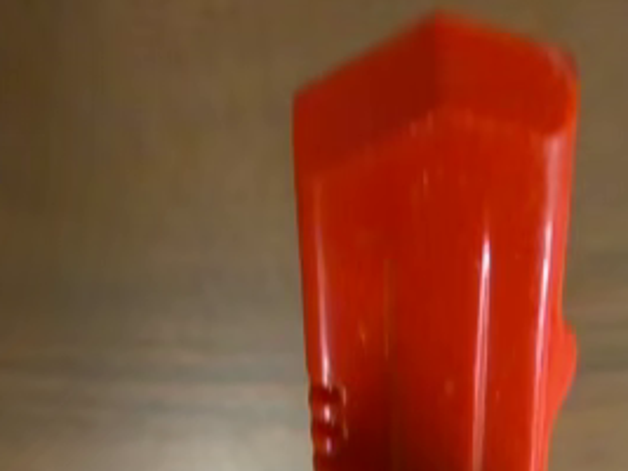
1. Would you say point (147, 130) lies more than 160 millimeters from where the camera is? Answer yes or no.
Yes
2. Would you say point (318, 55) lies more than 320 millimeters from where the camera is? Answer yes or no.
No
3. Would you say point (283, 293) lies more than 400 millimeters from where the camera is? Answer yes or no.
No
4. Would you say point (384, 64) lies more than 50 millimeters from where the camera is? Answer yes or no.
Yes
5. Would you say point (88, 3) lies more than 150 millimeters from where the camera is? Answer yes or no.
Yes
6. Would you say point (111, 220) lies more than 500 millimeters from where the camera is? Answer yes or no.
No
